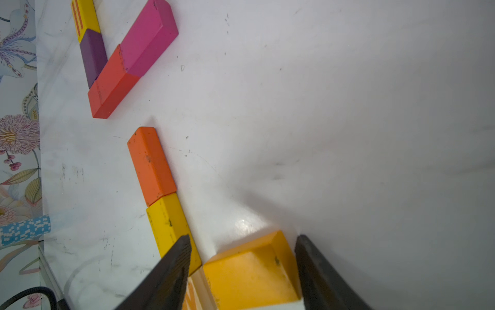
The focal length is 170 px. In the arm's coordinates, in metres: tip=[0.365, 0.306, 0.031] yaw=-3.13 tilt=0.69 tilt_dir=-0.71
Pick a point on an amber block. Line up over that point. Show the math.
Amber block: at (251, 271)
Spot straight below the gripper: (248, 241)
Gap right in the image ~ 0.004 m
Gap up in the image ~ -0.013 m
Image right, in the arm's axes = (cos(yaw), sin(yaw)) = (cos(-3.13), sin(-3.13)) = (-1.000, -0.012)
Image up, in the arm's axes = (-sin(yaw), cos(yaw)) = (0.012, -1.000)
Move = gap right * image right + gap up * image up = 0.004 * (-1.000, -0.012) + (-0.013) * (0.012, -1.000) = (-0.004, 0.013) m
Target = tip + move = (0.365, 0.306) + (-0.004, 0.013) = (0.361, 0.319) m
Distance to move = sqrt((-0.004)**2 + 0.013**2) = 0.014 m
Lined up to begin with (within 0.02 m)? 0.014 < 0.02, so yes
